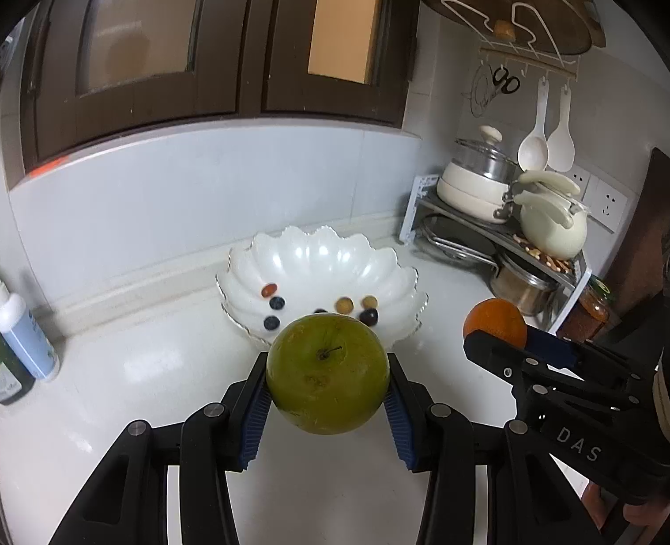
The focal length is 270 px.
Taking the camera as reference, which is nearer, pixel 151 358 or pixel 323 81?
pixel 151 358

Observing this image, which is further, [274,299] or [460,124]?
[460,124]

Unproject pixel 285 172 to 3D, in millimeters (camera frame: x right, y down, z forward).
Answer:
(-78, -162, 413)

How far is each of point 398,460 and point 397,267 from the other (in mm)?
285

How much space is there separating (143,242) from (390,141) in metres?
0.488

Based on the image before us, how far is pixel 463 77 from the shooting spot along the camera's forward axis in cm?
48.6

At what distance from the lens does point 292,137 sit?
1.262 ft

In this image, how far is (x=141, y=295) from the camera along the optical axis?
0.340 meters

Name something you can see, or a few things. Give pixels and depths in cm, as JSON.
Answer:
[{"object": "green apple", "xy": [328, 372], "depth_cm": 8.5}, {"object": "orange", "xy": [495, 321], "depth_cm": 13.7}, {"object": "white scalloped bowl", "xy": [325, 259], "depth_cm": 47.3}]

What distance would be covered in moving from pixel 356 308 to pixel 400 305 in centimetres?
6.7

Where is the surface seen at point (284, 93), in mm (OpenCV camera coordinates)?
(-84, -310, 391)

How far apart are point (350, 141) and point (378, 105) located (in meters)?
0.165

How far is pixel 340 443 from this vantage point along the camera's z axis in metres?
0.242

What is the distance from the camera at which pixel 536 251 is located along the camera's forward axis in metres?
0.416

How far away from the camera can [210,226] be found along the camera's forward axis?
1.250 feet

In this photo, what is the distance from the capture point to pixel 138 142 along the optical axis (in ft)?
0.814

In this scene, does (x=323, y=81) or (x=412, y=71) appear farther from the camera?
(x=412, y=71)

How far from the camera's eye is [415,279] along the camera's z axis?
0.390 metres
